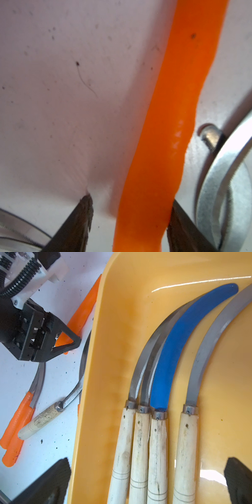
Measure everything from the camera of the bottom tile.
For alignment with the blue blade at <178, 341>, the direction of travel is right.
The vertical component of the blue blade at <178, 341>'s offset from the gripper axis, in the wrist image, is 3 cm up.
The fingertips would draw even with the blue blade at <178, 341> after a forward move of 14 cm.
